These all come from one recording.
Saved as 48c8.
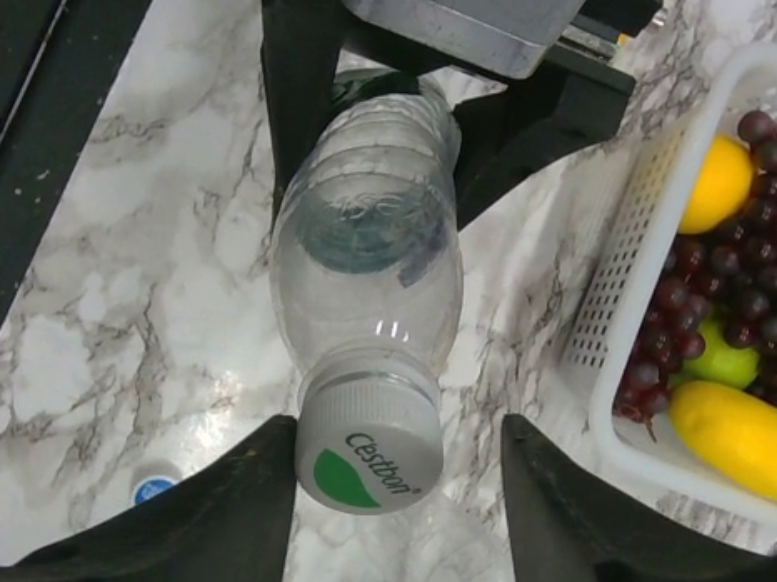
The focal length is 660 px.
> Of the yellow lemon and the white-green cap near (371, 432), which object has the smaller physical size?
The white-green cap.
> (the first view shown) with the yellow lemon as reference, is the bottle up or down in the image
Up.
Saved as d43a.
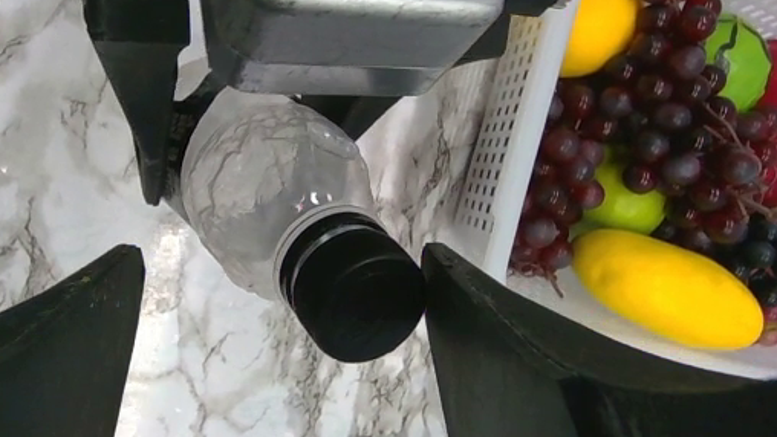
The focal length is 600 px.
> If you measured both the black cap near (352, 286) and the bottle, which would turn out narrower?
The black cap.
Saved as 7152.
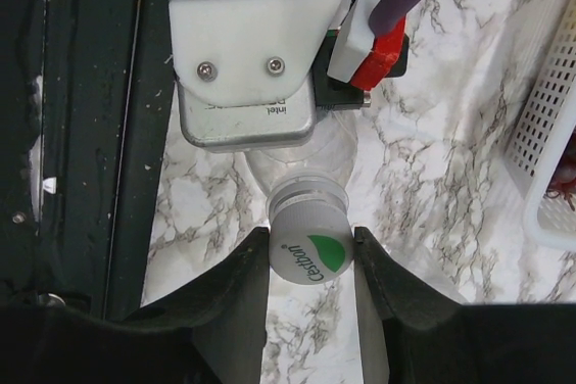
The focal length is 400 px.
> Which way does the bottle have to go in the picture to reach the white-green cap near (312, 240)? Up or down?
Down.
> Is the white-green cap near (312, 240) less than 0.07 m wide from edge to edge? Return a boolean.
True
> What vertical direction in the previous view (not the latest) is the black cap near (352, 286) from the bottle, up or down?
Down.
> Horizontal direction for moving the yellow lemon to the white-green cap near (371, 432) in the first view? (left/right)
Left.
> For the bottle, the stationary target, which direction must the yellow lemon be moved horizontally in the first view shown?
Left.
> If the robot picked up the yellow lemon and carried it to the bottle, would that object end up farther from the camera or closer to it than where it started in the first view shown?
Closer.
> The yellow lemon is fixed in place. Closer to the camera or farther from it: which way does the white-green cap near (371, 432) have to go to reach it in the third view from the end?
Farther.
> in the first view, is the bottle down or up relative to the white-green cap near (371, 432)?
Up.
